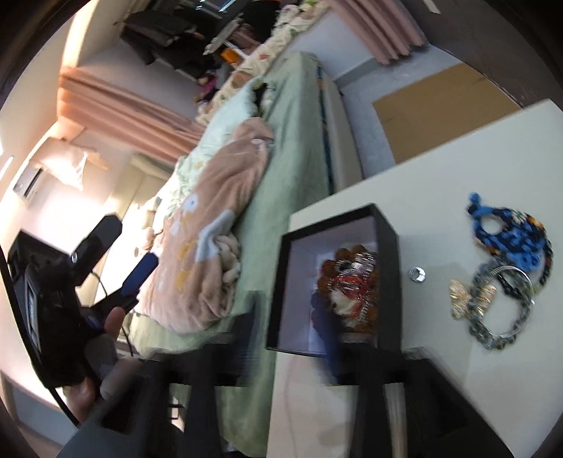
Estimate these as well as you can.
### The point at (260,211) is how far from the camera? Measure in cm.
About 41.4 cm

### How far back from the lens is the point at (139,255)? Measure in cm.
About 144.7 cm

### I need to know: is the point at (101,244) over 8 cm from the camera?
Yep

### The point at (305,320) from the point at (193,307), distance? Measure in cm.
About 23.6 cm

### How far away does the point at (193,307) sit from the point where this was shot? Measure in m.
About 0.354 m

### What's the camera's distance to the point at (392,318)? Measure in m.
About 0.133 m

